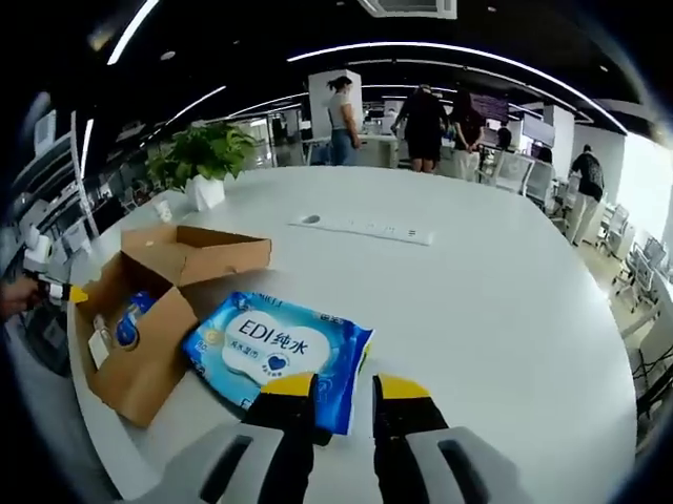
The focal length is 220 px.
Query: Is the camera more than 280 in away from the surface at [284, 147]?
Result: no
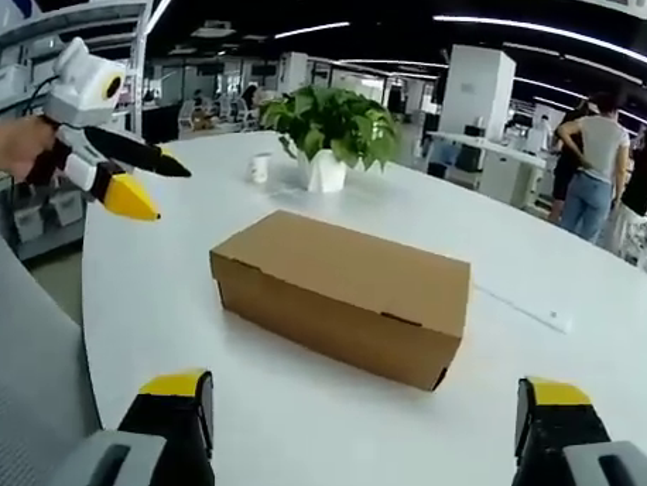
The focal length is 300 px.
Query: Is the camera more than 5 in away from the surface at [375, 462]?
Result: yes
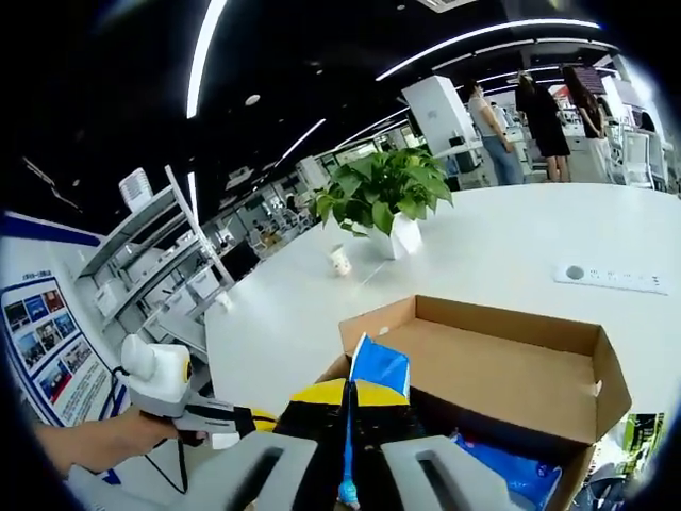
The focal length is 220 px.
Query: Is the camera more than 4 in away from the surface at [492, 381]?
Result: yes
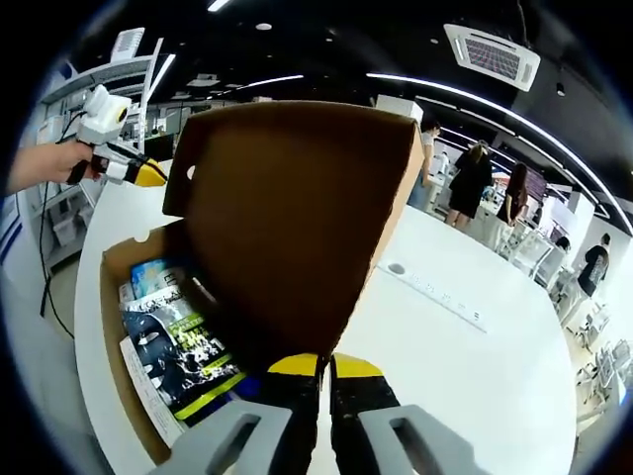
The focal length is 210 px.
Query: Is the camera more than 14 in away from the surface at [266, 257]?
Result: no
